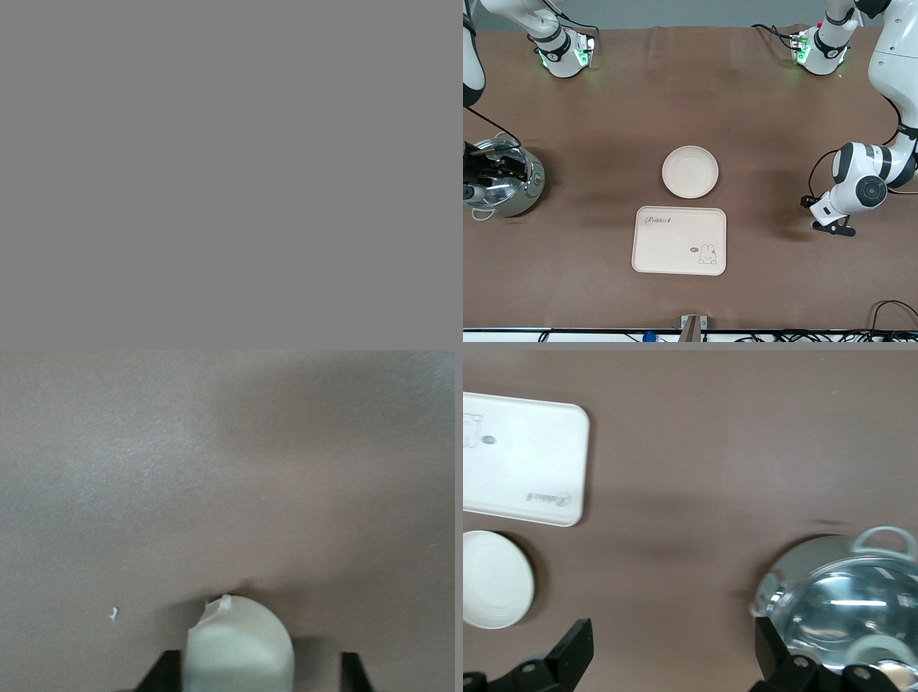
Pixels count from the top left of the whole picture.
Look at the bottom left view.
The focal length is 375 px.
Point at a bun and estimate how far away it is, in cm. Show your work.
Position in the image: (237, 681)
Endpoints: (183, 679), (293, 682)
Apparent size = sqrt((293 - 183)^2 + (682 - 679)^2) = 110 px
True size ≈ 4.3 cm
Distance = focal length * true size / apparent size = 375 * 4.3 / 110 = 14.7 cm
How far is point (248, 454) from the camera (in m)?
0.15
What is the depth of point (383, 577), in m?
0.16
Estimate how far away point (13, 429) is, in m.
0.15
